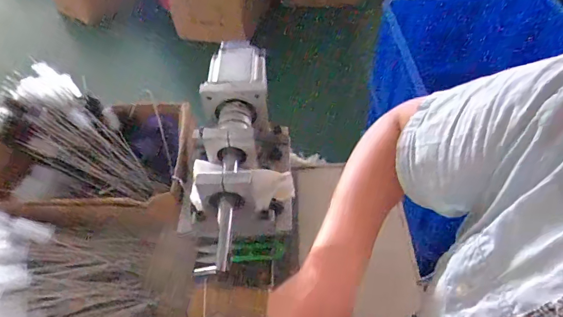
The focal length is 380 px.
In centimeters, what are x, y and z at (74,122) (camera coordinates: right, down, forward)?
(-31.6, -5.5, 58.6)

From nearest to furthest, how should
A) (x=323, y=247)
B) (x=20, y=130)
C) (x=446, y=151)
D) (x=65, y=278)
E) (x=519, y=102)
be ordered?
(x=519, y=102) < (x=446, y=151) < (x=323, y=247) < (x=65, y=278) < (x=20, y=130)

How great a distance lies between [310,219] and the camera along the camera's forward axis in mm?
598

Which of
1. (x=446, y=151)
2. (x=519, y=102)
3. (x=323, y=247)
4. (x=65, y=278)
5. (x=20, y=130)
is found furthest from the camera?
(x=20, y=130)

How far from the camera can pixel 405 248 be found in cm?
69.6

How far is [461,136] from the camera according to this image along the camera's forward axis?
1.016ft

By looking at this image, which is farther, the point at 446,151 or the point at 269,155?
the point at 269,155

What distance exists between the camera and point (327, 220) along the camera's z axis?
15.13 inches

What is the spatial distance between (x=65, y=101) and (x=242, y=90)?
0.948 ft

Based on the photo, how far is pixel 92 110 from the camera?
59.8 cm

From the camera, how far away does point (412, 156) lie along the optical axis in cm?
35.1

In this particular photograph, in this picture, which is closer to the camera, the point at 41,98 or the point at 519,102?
the point at 519,102

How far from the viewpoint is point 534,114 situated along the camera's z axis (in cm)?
25.5

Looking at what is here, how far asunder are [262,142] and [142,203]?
186mm

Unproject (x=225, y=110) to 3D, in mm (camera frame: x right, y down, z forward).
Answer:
(-76, -65, 516)

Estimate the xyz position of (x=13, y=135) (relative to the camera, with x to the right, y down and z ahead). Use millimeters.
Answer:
(-387, -33, 555)

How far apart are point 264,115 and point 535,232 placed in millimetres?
363

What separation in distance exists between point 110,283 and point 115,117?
262 millimetres

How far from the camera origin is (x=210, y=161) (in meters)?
0.490

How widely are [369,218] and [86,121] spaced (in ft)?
1.495

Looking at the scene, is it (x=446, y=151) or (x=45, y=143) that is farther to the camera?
(x=45, y=143)

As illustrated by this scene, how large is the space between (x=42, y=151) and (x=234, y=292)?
35.8cm

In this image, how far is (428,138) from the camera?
343 millimetres
